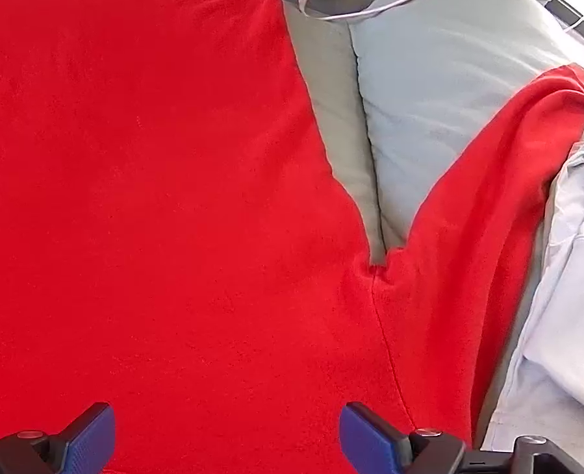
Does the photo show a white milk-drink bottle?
No
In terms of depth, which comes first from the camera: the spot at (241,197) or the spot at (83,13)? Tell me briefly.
The spot at (241,197).
